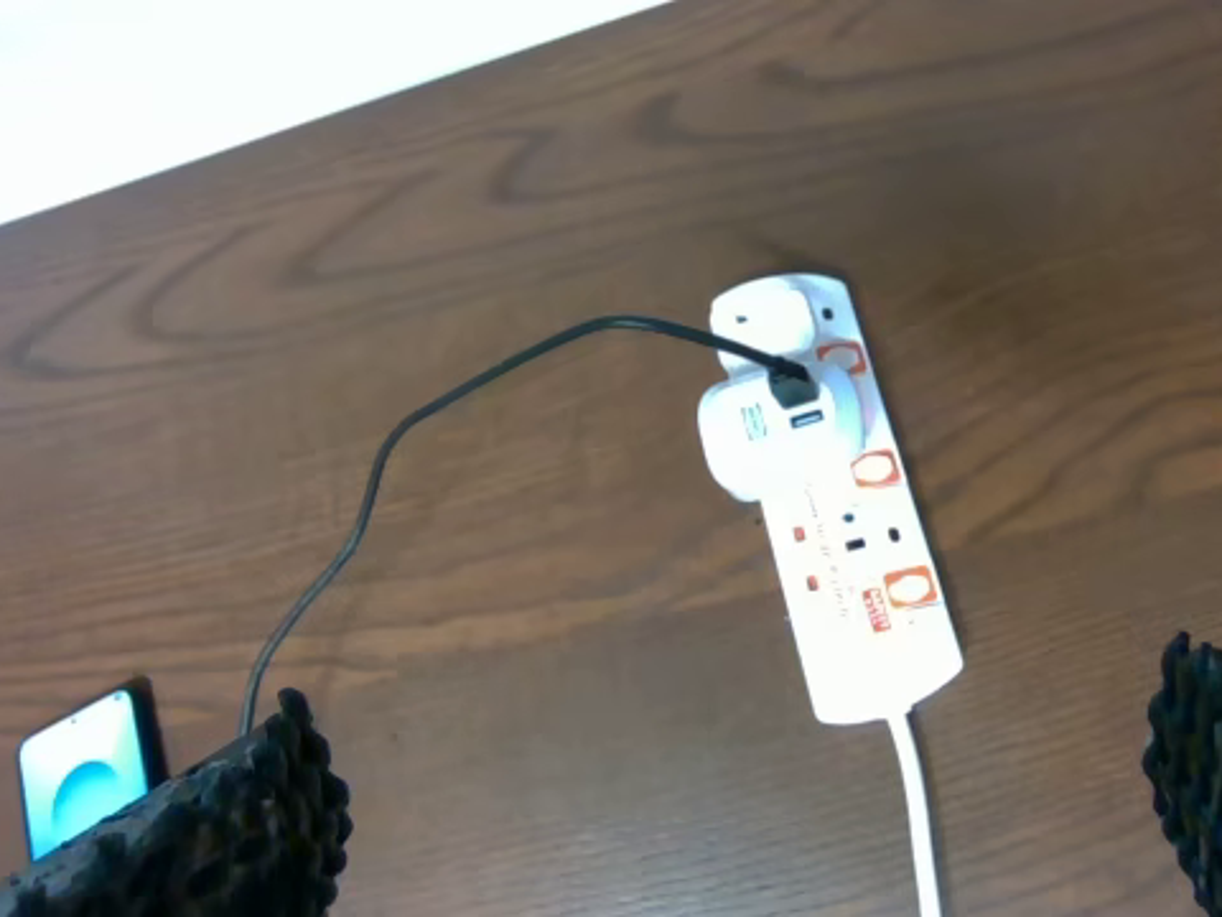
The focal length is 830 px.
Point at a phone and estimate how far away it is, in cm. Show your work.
Location: (92, 765)
Opposite edges: (23, 804), (153, 724)
Apparent size = sqrt((153 - 23)**2 + (804 - 724)**2) = 153 px
Actual size ~ 7.8 cm
Depth = focal length * actual size / apparent size = 830 * 7.8 / 153 = 42.3 cm
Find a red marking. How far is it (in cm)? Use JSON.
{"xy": [871, 594], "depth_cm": 34.9}
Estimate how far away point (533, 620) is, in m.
0.40
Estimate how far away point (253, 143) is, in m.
0.52
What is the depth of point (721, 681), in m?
0.38
